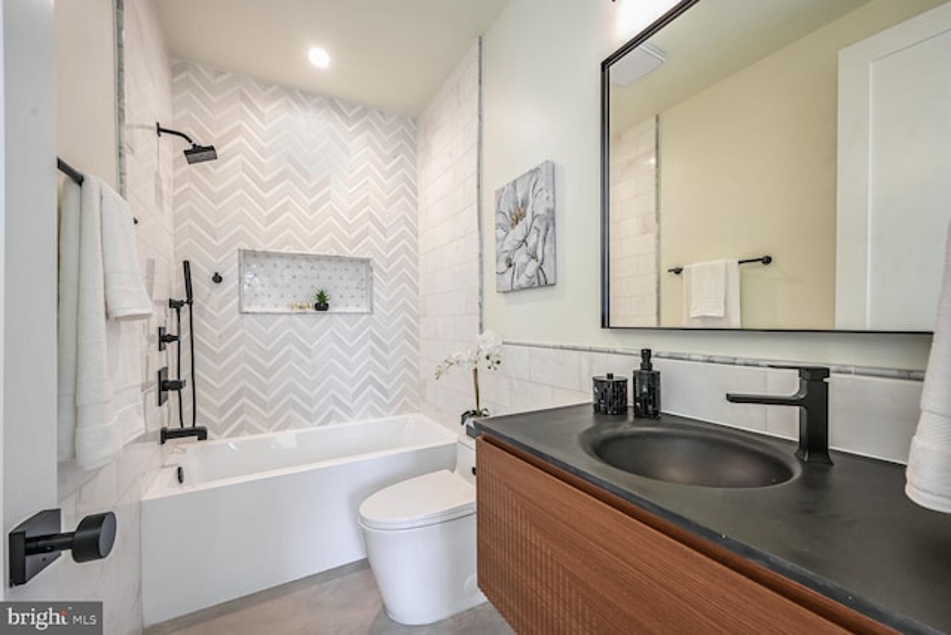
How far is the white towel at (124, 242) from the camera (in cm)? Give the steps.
Opposite edges: (106, 184), (119, 320)
True size: about 36.3 cm
Size in pixels = sqrt((119 - 106)^2 + (320 - 184)^2) = 137 px
Focal length: about 390 px
Depth = focal length * true size / size in pixels = 390 * 36.3 / 137 = 103.3 cm
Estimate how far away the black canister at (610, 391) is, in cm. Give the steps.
Opposite edges: (610, 373), (610, 415)
True size: about 13.3 cm
Size in pixels = 415 - 373 = 42 px
Depth = focal length * true size / size in pixels = 390 * 13.3 / 42 = 123.5 cm
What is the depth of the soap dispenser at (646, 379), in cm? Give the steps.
Opposite edges: (646, 348), (646, 418)
True size: about 20.9 cm
Size in pixels = 418 - 348 = 70 px
Depth = focal length * true size / size in pixels = 390 * 20.9 / 70 = 116.4 cm
